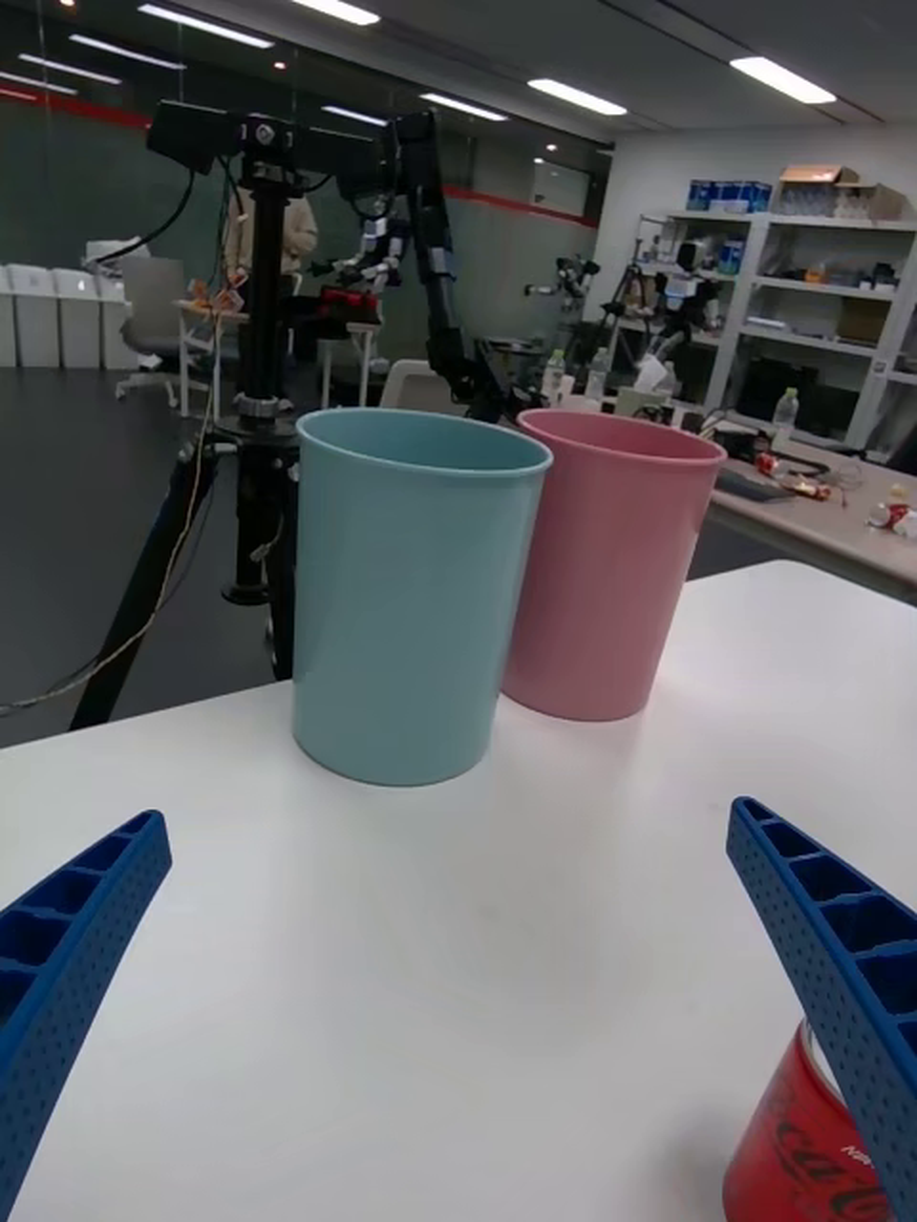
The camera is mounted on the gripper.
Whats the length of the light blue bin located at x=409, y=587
around 10.6 in
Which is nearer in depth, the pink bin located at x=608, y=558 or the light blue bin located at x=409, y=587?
the light blue bin
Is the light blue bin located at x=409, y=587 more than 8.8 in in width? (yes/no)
no
